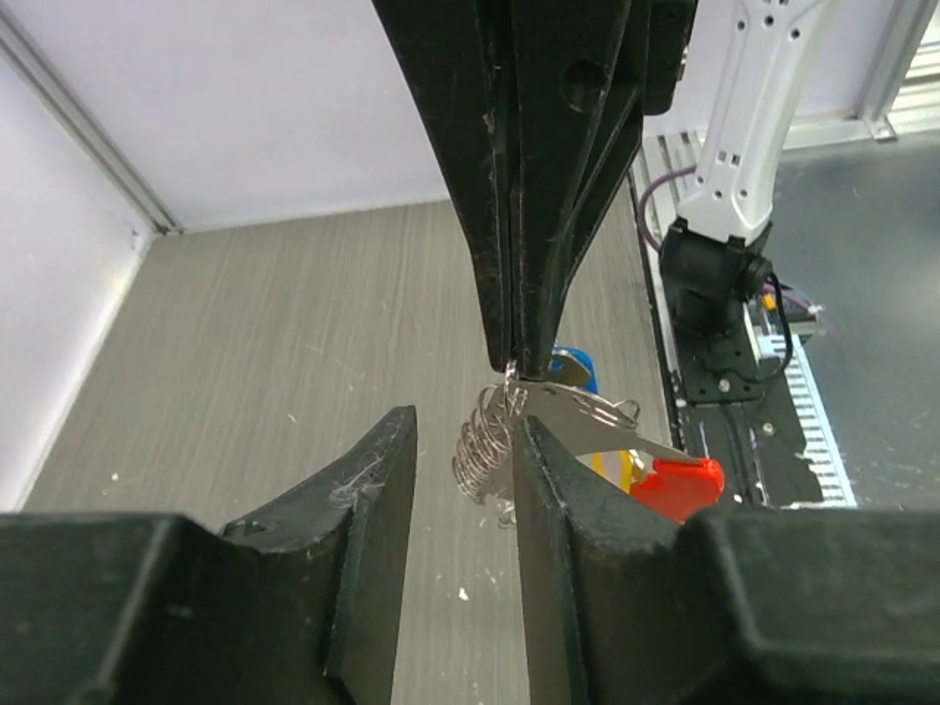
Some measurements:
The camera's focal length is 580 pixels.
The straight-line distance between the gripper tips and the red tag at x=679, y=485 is 0.084 metres.
